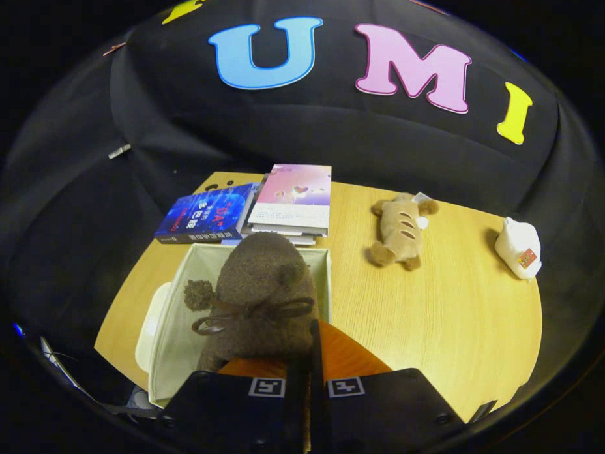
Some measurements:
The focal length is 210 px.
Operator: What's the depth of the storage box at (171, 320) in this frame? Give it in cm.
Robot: Roughly 19.9 cm.
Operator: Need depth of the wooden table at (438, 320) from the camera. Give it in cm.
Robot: Roughly 32.4 cm.
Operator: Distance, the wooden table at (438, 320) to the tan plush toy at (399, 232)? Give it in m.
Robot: Roughly 0.231 m.
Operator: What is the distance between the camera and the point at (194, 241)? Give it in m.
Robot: Roughly 0.475 m.
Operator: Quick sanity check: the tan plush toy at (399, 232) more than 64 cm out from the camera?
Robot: No.
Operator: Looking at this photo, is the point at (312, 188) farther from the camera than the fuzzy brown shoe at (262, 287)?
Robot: Yes.
